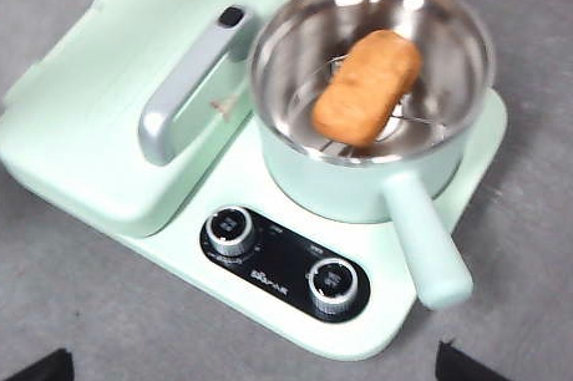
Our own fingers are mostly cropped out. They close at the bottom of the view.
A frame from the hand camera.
1. For alignment with the orange-brown potato at [381, 67], what lateral step should the arm take?
(A) right 0.083 m
(B) left 0.083 m
(A) right 0.083 m
2. Is 0.2 m more than the distance from the fingertips to the pot at [384, 182]?
(A) Yes
(B) No
(B) No
3. For alignment with the orange-brown potato at [381, 67], how much vertical motion in the tool frame does the gripper need?
(A) down 0.038 m
(B) up 0.038 m
(B) up 0.038 m
